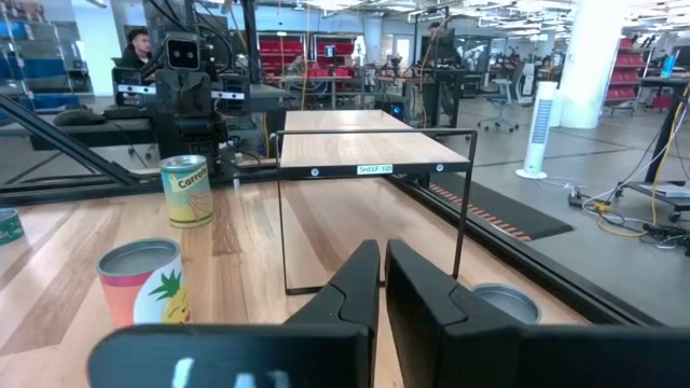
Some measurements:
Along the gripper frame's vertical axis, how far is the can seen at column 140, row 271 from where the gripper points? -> down by 111 millimetres
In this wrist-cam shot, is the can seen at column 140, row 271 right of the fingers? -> no
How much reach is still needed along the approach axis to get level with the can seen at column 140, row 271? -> approx. 165 millimetres
